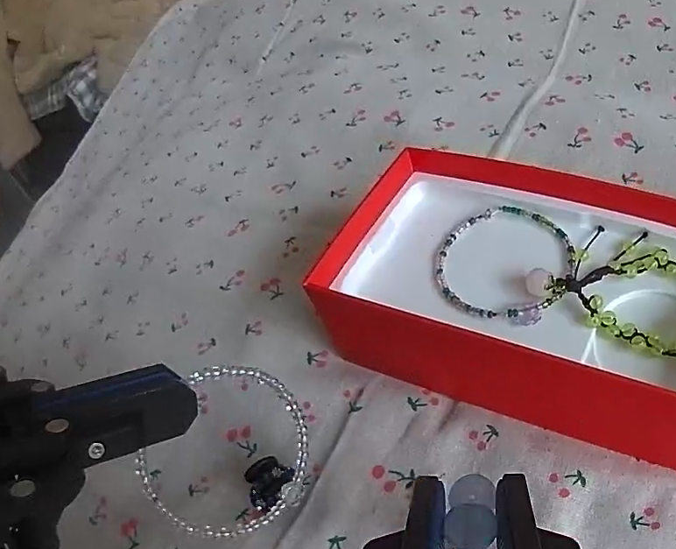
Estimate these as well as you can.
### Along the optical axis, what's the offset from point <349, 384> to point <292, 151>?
14.2 centimeters more distance.

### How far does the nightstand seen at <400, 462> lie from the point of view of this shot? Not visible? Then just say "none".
none

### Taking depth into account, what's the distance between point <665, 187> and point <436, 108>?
Estimated: 16.5 centimeters.

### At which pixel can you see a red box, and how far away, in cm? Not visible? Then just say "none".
<512, 378>, 18.3 centimeters

